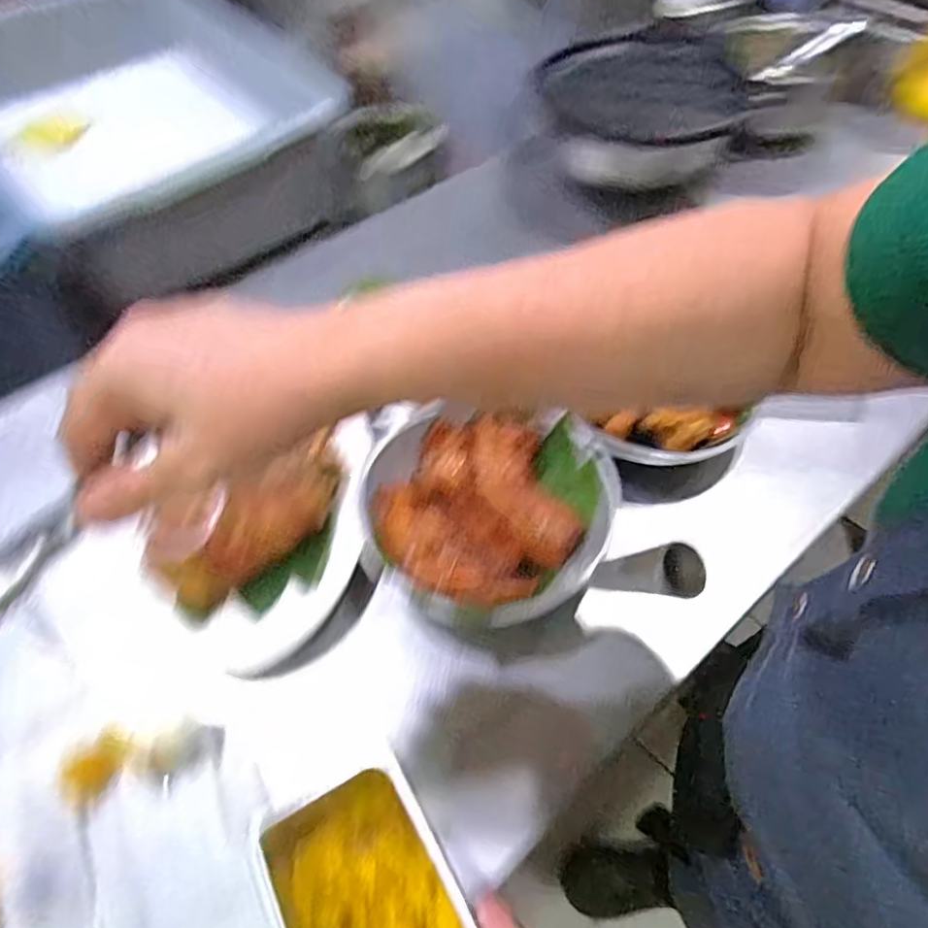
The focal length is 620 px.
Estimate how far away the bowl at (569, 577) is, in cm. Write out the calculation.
Edge pixels: (358, 504), (620, 504)
Physical size ≈ 21.5 cm
Size in pixels = 620 - 358 = 262 px
Depth = focal length × physical size / size in pixels = 620 × 21.5 / 262 = 50.9 cm
